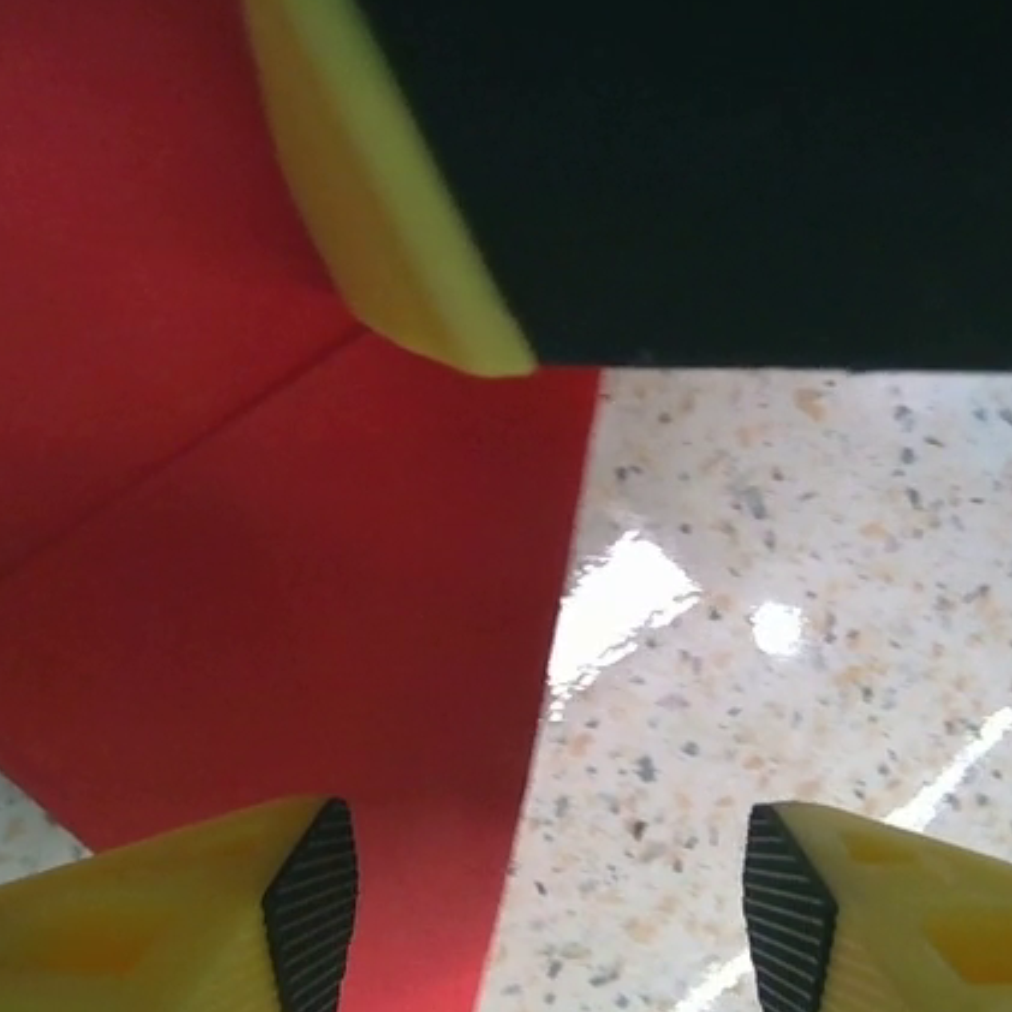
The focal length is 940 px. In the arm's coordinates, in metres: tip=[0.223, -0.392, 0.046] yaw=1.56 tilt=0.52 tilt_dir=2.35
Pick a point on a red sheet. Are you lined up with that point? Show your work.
Red sheet: pixel (205, 554)
Where the gripper would land: (457, 728)
Offset right in the image: about -0.030 m
Offset up in the image: about 0.026 m
Image right, in the arm's axes = (cos(yaw), sin(yaw)) = (cos(1.56), sin(1.56)) = (0.011, 1.000)
Image up, in the arm's axes = (-sin(yaw), cos(yaw)) = (-1.000, 0.011)
Move = offset right * image right + offset up * image up = -0.030 * (0.011, 1.000) + 0.026 * (-1.000, 0.011) = (-0.026, -0.030) m
Target = tip + move = (0.223, -0.392) + (-0.026, -0.030) = (0.197, -0.422) m
Length of the move = sqrt((-0.026)^2 + (-0.030)^2) = 0.040 m
Lined up (within 0.02 m)? 0.040 >= 0.02, so no
